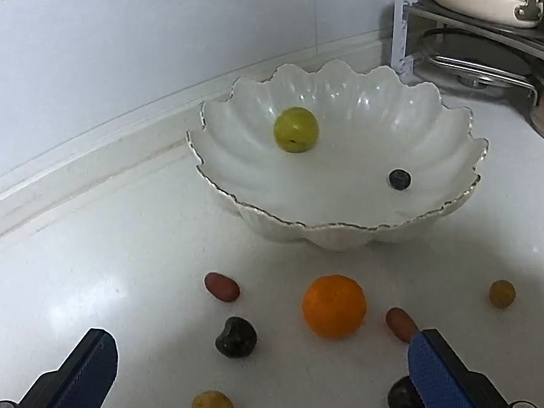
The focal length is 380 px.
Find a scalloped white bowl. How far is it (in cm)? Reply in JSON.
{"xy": [330, 195], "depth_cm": 36.0}
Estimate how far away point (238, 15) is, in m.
0.418
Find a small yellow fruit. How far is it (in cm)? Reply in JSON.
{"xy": [502, 291], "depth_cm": 25.3}
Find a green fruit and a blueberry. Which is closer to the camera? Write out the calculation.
Green fruit: at (296, 129), depth ≈ 39.4 cm
Blueberry: at (237, 341), depth ≈ 24.8 cm
Comparison: 24.8 < 39.4
Closer: blueberry
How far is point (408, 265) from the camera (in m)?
0.302
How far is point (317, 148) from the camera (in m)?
0.415
